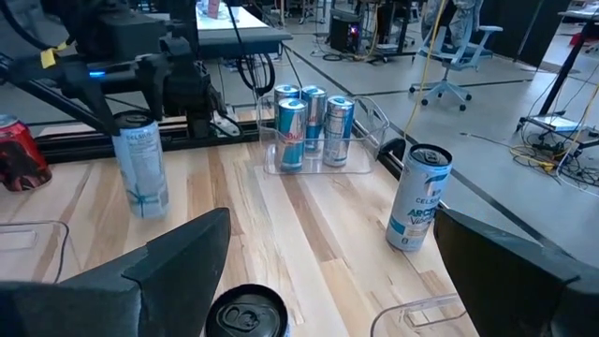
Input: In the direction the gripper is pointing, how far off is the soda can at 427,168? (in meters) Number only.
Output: 0.26
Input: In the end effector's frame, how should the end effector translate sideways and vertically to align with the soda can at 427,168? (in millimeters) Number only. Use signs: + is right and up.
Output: 142, -74
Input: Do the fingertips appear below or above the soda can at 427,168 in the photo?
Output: below
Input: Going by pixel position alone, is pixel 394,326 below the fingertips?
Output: yes
